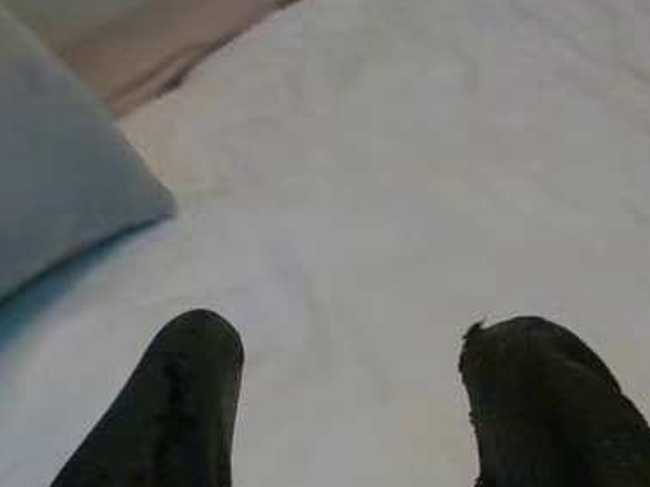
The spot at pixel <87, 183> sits 15.5in from the camera.
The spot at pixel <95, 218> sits 15.8in from the camera.
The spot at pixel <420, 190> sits 18.8in from the camera.
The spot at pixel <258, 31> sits 30.0in from the camera.
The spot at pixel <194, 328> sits 3.7in from the camera.
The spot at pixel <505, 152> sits 20.1in from the camera.
